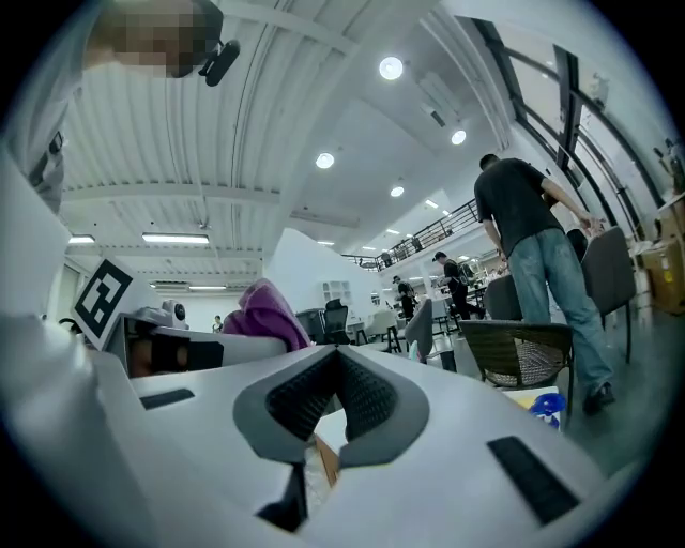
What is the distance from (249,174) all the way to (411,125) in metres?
4.082

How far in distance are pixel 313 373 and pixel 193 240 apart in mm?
3062

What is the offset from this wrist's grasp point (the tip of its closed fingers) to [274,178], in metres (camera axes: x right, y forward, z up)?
(-0.832, 1.770, 1.241)

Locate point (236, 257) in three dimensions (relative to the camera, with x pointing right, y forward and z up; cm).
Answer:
(-231.2, 328.3, 25.3)

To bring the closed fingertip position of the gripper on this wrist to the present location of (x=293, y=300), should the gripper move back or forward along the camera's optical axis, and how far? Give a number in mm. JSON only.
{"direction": "forward", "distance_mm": 3311}

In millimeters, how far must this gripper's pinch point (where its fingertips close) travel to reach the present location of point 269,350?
48

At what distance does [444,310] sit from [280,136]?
12.405 feet

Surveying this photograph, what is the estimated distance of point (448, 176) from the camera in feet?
14.661

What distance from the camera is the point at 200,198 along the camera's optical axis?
5.029 feet

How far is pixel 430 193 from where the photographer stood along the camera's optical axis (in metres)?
5.115

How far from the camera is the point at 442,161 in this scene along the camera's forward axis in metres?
4.109

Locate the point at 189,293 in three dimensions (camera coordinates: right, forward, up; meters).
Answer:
(-4.325, 3.689, -0.735)

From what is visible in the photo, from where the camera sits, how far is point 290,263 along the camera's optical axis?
3681 millimetres

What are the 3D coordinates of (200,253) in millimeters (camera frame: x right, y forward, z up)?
(-2978, 2858, 335)

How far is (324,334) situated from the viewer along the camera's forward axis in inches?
98.45

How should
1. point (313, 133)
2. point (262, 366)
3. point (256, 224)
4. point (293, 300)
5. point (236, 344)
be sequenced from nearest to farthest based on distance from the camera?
point (262, 366) < point (236, 344) < point (313, 133) < point (256, 224) < point (293, 300)

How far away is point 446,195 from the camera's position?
478.3 cm

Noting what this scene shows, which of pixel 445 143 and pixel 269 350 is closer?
pixel 269 350

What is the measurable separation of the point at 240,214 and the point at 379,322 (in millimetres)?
2662

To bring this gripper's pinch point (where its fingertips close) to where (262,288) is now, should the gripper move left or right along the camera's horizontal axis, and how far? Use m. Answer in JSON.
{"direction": "left", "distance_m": 0.056}

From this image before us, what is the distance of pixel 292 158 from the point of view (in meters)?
1.538

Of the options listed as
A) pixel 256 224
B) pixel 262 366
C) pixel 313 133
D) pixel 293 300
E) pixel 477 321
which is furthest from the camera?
pixel 293 300

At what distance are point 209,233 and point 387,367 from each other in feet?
9.841

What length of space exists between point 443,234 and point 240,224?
19.608 ft

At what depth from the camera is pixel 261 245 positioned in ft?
11.129

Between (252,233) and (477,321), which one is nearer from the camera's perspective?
(477,321)

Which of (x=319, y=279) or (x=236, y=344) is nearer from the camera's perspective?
(x=236, y=344)
